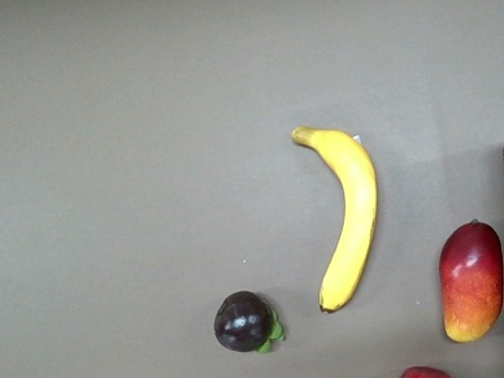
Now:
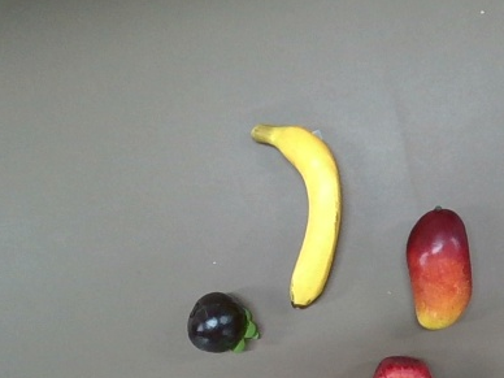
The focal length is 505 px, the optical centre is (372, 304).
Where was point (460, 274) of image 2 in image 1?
[493, 289]
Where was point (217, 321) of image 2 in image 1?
[246, 320]
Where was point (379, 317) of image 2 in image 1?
[407, 326]
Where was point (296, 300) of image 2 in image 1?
[325, 304]
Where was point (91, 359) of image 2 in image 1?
[113, 350]
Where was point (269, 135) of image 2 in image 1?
[309, 138]
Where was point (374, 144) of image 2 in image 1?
[413, 153]
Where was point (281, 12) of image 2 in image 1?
[329, 17]
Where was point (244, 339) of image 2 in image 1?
[270, 340]
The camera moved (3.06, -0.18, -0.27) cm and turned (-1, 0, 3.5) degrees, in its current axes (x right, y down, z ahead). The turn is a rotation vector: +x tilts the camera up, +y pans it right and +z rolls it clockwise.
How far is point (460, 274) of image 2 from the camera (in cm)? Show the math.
In image 1: (493, 289)
Lens distortion: small
With the camera's turn undone = (493, 289) rotated by (1, 0, -3.5) degrees = (492, 273)
Disparity in x = 492 - 460 = 32 px
Pixels from centre = 492 - 372 = 120 px
Depth = (focal length * move right - pixels from centre * move ahead) / disparity = (505 * 3.06 - 120 * (-0.27)) / 32 = (1545.3 - (-32.4)) / 32 = 1577.7 / 32 = 49.3 cm
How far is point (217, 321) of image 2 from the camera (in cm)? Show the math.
In image 1: (246, 320)
Lens distortion: small
With the camera's turn undone = (246, 320) rotated by (1, 0, -3.5) degrees = (247, 319)
Disparity in x = 247 - 217 = 30 px
Pixels from centre = 247 - 372 = -125 px
Depth = (focal length * move right - pixels from centre * move ahead) / disparity = (505 * 3.06 - (-125) * (-0.27)) / 30 = (1545.3 - 33.75) / 30 = 1511.55 / 30 = 50.4 cm
